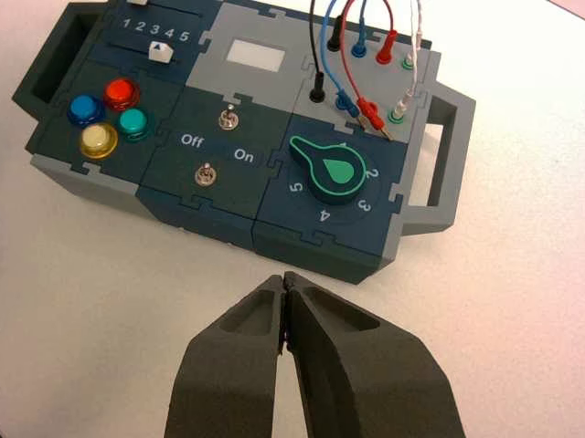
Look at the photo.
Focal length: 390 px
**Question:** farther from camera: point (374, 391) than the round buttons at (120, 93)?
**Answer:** no

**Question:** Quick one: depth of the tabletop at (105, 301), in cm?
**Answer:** 35.7

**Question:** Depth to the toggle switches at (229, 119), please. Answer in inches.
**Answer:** 12.8

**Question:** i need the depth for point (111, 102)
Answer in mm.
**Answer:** 320

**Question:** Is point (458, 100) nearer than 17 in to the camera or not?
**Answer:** yes

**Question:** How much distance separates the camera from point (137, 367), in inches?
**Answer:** 13.4

